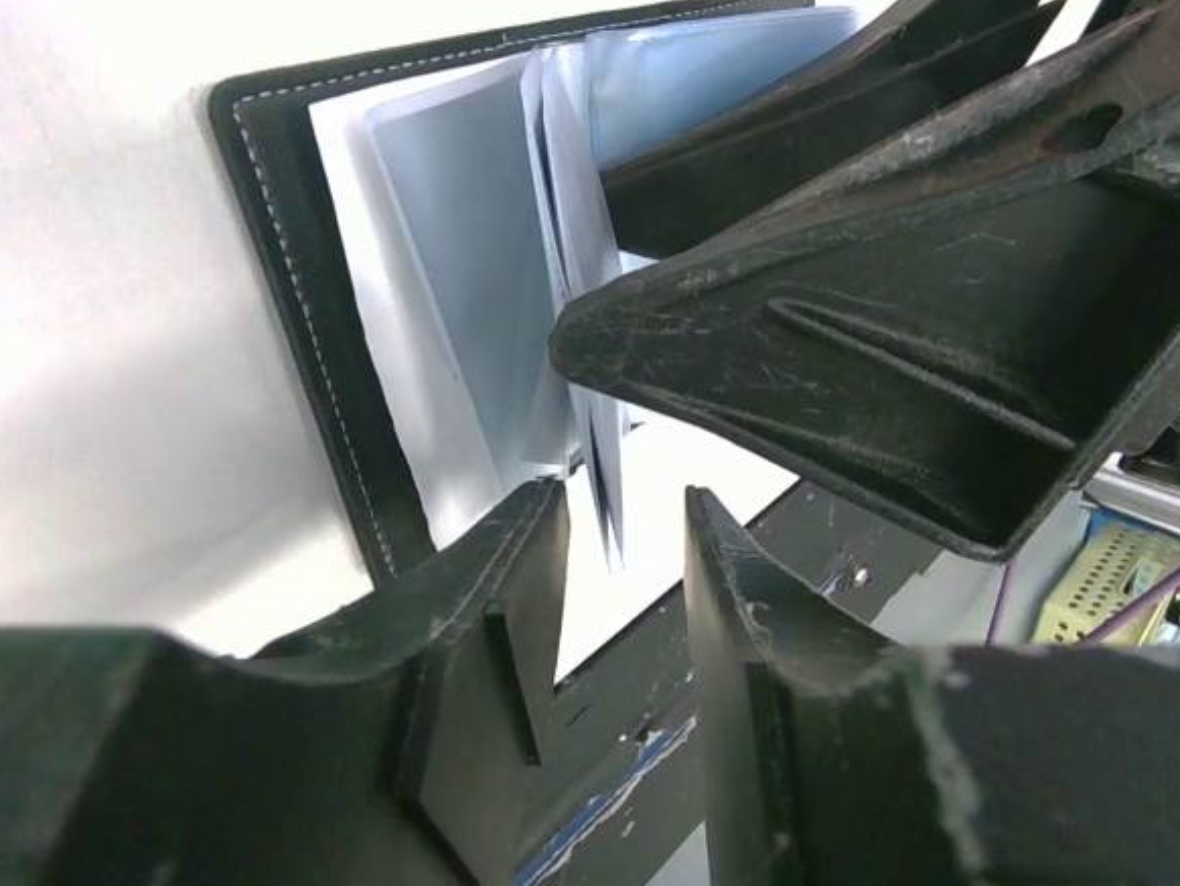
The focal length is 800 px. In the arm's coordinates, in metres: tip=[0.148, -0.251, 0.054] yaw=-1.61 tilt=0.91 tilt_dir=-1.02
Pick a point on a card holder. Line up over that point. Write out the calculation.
Card holder: at (258, 110)
Going straight down, the gripper lands at: (476, 429)
Offset right in the picture ≈ -0.034 m
Offset up in the picture ≈ 0.069 m
Picture right, in the arm's axes = (cos(yaw), sin(yaw)) = (cos(-1.61), sin(-1.61)) = (-0.039, -0.999)
Picture up, in the arm's axes = (-sin(yaw), cos(yaw)) = (0.999, -0.039)
Move = offset right × picture right + offset up × picture up = -0.034 × (-0.039, -0.999) + 0.069 × (0.999, -0.039) = (0.070, 0.031) m
New position = tip + move = (0.148, -0.251) + (0.070, 0.031) = (0.218, -0.220) m
Distance to move = √(0.070² + 0.031²) = 0.077 m
Lined up already (within 0.02 m)? 0.077 ≥ 0.02, so no
